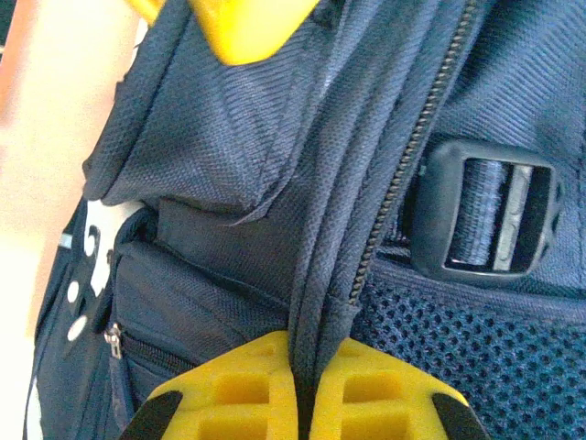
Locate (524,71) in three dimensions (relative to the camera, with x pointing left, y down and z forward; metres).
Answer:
(-0.055, -0.036, 0.085)

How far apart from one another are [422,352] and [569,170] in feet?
0.195

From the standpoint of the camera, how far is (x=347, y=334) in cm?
7.4

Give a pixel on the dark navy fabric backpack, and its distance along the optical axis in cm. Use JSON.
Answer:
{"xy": [221, 148], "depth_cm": 7.8}

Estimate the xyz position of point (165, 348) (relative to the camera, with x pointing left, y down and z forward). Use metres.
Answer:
(0.046, 0.046, 0.131)

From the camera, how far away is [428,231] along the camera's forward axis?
87 mm

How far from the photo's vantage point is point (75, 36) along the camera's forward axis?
0.413m

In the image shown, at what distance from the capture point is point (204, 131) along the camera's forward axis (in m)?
0.077

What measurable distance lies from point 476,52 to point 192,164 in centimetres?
7.2

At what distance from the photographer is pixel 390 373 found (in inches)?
2.80

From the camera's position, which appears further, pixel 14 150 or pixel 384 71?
pixel 14 150

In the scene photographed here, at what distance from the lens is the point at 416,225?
9.0 centimetres

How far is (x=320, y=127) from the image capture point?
75 mm

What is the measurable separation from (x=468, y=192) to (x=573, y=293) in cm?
4.2

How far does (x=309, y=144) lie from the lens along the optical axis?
0.078 m

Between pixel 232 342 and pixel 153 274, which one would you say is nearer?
pixel 232 342

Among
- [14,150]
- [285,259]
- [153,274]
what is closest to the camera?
[285,259]

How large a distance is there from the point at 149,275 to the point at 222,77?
0.082 metres
